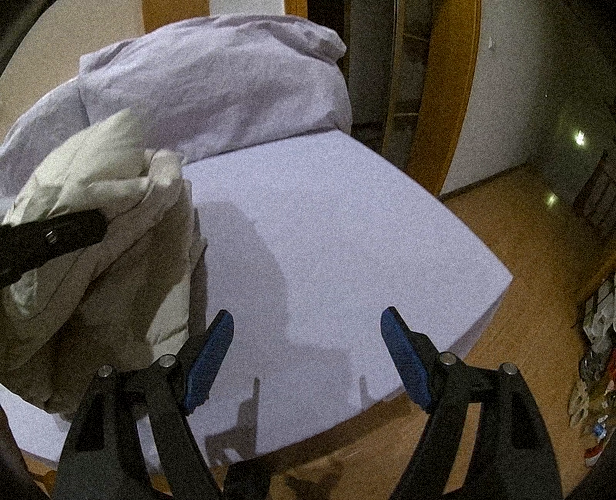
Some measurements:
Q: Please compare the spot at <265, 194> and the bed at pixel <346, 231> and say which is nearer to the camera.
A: bed at pixel <346, 231>
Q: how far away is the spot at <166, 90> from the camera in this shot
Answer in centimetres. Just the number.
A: 29.9
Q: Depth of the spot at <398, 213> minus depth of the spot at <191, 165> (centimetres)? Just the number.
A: -10.3
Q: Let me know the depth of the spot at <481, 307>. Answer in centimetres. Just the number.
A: 21.5
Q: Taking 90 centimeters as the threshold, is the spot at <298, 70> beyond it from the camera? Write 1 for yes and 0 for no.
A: 0
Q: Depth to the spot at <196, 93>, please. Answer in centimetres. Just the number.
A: 33.0
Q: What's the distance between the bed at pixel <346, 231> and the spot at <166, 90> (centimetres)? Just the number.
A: 41.1
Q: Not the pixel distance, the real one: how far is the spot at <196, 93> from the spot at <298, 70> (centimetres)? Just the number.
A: 21.8
